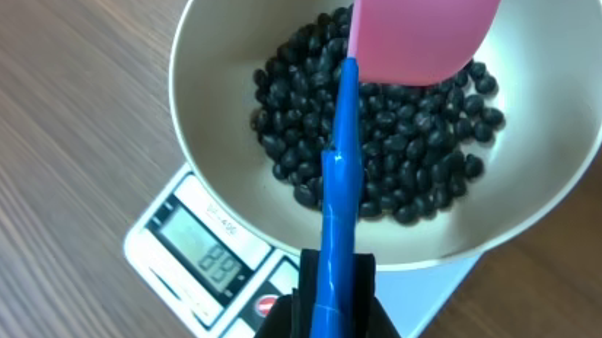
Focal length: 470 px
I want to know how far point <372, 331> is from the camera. 3.0 inches
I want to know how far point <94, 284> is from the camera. 11.3 inches
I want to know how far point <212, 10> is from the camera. 8.2 inches
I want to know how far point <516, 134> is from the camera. 8.3 inches
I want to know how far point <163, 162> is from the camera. 11.8 inches
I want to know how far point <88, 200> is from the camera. 11.9 inches
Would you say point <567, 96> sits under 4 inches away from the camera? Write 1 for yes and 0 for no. 0
